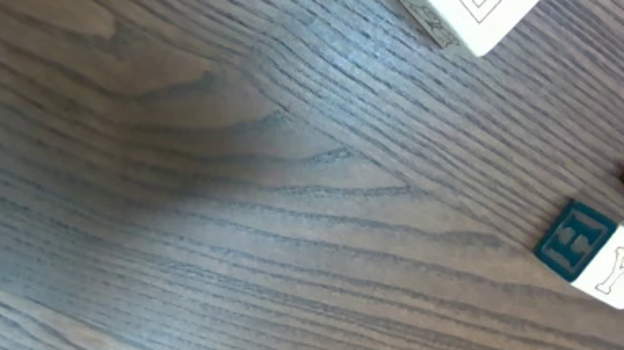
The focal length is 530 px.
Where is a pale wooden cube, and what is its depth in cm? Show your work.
Position in the image: (593, 249)
Edges: (579, 290), (619, 224)
Size in the image = sqrt((619 - 579)**2 + (290 - 224)**2) = 77 px
True size ~ 3.0 cm
Distance from the camera = focal length * true size / size in the image = 530 * 3.0 / 77 = 20.6 cm
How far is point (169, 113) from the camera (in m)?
0.201
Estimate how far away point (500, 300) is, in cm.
25.2
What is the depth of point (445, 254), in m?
0.239
